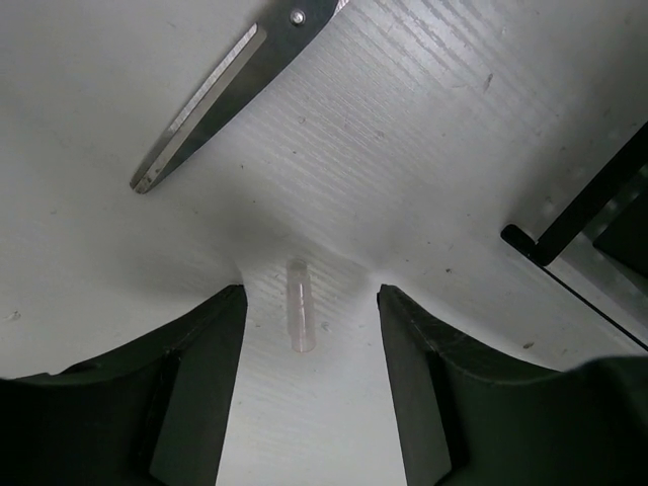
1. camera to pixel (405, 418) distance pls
10.2 centimeters.
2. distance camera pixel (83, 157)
11.8 centimeters.
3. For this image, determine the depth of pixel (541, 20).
12.5 centimeters.
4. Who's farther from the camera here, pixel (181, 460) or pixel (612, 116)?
Pixel (612, 116).
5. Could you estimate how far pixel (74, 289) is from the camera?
13.7 centimeters.
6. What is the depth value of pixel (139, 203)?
12.7 centimeters.
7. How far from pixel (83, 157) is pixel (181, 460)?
9.0 centimeters.
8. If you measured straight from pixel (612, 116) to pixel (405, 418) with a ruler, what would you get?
13.4 centimeters.
